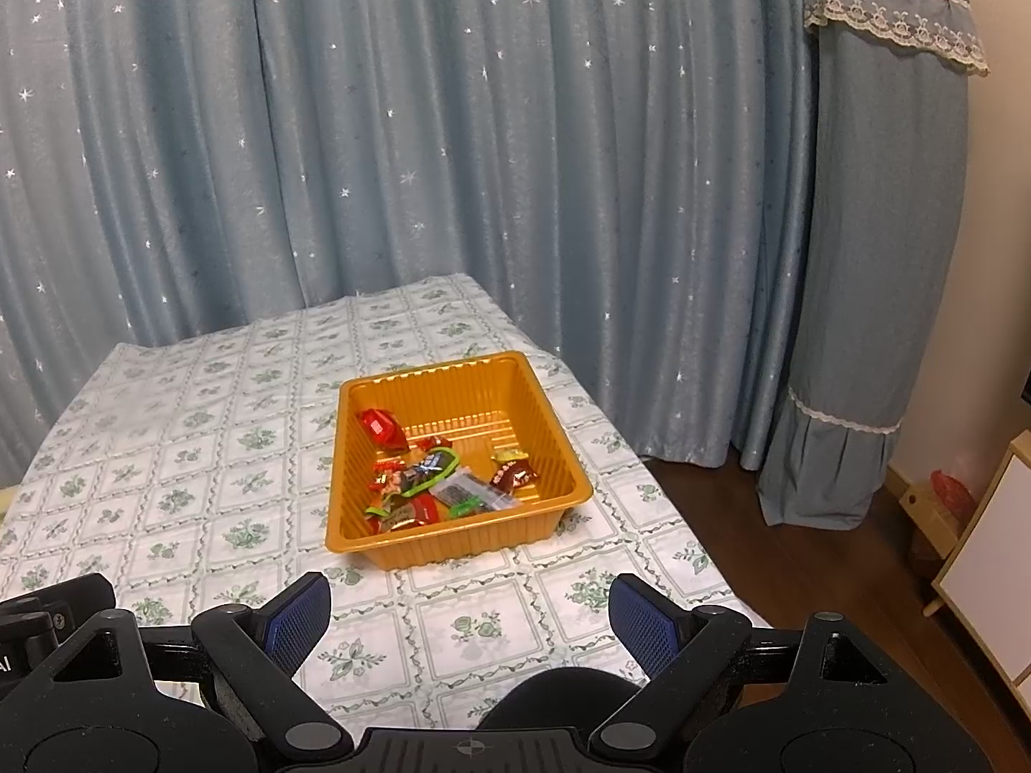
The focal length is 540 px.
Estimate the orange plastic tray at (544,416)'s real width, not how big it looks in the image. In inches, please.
About 8.5 inches.
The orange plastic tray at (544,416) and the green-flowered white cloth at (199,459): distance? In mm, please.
Best guess: 436 millimetres.
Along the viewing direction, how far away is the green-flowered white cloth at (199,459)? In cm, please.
Close to 63.0 centimetres.
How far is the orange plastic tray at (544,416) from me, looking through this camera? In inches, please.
Roughly 19.9 inches.
